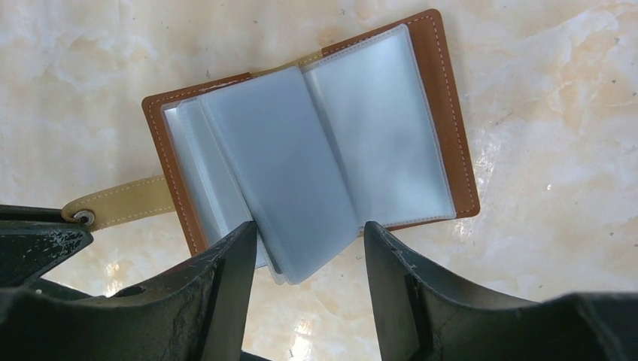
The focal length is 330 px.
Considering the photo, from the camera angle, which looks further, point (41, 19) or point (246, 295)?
point (41, 19)

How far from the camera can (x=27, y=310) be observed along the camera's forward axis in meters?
0.034

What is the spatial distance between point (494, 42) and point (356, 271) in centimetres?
14.2

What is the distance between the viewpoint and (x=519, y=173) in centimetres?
16.5

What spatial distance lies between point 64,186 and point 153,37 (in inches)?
4.96

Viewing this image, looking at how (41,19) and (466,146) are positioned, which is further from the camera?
(41,19)

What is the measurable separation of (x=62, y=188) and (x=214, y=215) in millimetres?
144

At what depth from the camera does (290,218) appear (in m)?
0.153

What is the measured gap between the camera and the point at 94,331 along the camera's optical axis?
0.143 ft

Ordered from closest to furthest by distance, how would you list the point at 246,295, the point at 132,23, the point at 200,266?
the point at 200,266
the point at 246,295
the point at 132,23

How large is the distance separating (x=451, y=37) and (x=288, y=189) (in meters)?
0.110

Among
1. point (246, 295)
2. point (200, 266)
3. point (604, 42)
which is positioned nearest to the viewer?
point (200, 266)

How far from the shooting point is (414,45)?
0.157m

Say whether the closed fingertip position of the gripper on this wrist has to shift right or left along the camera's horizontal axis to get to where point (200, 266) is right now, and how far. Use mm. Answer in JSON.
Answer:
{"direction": "left", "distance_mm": 29}

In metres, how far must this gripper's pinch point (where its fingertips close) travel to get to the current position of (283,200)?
0.018

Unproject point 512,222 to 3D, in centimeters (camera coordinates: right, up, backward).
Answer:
(10.3, -2.1, -17.1)

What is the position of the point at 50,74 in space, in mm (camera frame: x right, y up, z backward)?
(-176, 71, -210)

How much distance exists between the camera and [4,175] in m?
0.236

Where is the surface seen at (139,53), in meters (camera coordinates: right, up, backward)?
(-0.108, 0.078, -0.194)

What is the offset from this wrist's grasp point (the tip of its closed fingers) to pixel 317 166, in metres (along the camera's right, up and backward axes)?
(0.003, 0.029, -0.016)

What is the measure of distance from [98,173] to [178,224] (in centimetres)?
6.6

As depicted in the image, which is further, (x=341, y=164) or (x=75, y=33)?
(x=75, y=33)

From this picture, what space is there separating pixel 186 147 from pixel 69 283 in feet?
0.590

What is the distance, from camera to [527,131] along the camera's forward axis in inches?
6.33

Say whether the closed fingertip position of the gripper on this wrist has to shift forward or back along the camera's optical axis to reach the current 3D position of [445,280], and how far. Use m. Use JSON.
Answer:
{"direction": "back", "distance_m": 0.067}

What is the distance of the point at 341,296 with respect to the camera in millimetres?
201

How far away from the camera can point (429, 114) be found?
159mm
